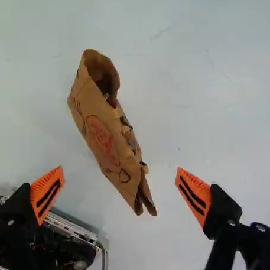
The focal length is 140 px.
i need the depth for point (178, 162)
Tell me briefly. Close to 70.2 cm.
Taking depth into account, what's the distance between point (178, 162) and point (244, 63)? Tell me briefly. Close to 50.5 cm.
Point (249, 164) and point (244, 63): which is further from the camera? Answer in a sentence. Point (249, 164) is more distant.
